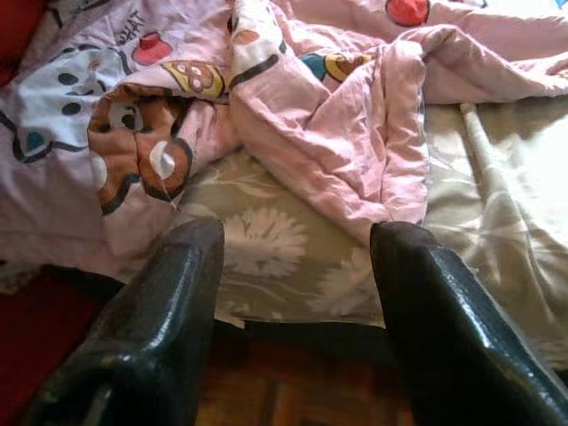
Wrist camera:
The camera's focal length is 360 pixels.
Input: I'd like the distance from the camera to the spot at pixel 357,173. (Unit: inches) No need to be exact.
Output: Approximately 15 inches.
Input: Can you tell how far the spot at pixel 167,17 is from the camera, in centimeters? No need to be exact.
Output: Approximately 56 centimeters.
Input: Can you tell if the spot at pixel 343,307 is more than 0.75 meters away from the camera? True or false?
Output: False.
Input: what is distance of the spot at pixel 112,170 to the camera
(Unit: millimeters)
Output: Approximately 355 millimeters.
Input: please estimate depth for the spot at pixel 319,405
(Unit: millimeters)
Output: Approximately 750 millimeters.
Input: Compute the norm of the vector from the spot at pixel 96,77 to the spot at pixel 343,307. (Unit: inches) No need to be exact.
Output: Approximately 18 inches.
